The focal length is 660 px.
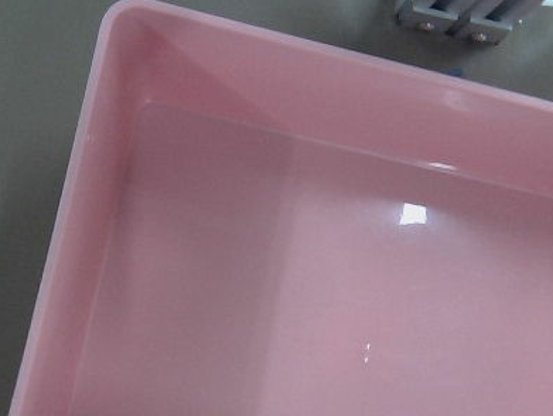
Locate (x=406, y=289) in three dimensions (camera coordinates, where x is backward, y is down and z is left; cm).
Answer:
(-36.1, 4.5, -7.1)

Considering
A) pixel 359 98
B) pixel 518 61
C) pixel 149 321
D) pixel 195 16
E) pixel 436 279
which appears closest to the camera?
pixel 195 16

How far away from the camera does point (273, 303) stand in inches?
13.70

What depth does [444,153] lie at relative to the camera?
0.349 metres

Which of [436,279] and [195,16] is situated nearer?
[195,16]

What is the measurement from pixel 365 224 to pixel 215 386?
0.119 metres

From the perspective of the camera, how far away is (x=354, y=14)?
0.386 metres

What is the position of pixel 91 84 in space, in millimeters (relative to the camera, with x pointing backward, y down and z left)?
(-255, -48, 71)

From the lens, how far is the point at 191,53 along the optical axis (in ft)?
0.901

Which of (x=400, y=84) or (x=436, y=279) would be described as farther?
(x=436, y=279)

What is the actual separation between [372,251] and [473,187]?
6.9 centimetres

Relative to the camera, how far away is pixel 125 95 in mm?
315

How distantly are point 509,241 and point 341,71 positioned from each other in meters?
0.171

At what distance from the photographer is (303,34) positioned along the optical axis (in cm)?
37.9

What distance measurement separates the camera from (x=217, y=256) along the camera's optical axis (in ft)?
1.141

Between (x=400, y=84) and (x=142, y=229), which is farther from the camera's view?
(x=142, y=229)

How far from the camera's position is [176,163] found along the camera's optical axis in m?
0.354

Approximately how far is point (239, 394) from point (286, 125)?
143mm

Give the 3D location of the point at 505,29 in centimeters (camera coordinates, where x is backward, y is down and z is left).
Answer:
(-34.5, -9.1, -11.6)

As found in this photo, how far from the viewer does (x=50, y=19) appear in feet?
1.179

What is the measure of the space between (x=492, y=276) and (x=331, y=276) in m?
0.092

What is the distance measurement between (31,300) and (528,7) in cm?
28.4

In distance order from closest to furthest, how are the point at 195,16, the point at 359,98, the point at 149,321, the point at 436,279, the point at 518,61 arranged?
the point at 195,16 < the point at 359,98 < the point at 149,321 < the point at 436,279 < the point at 518,61
